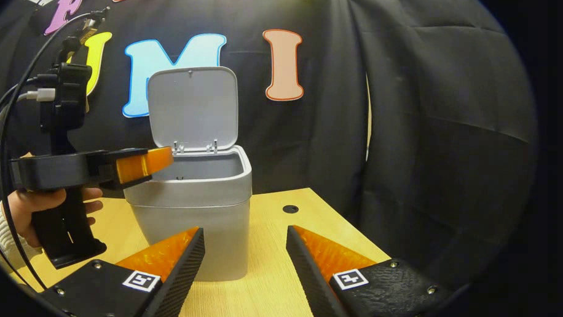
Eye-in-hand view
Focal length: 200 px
The distance from the camera to the bin near <223, 235> is twenty-eight centimetres.
The distance from the camera to the spot at <291, 68> is sixty-one centimetres.
Relative to the camera, the spot at <406, 90> sits at a depth of fifty-three centimetres.
Of the spot at <103, 74> and the spot at <248, 216>, the one sitting further away is the spot at <103, 74>.
Of the spot at <156, 37> and the spot at <353, 61>, the camera is farther from the spot at <353, 61>.
In camera coordinates, the spot at <278, 142> has a depth of seventy centimetres.
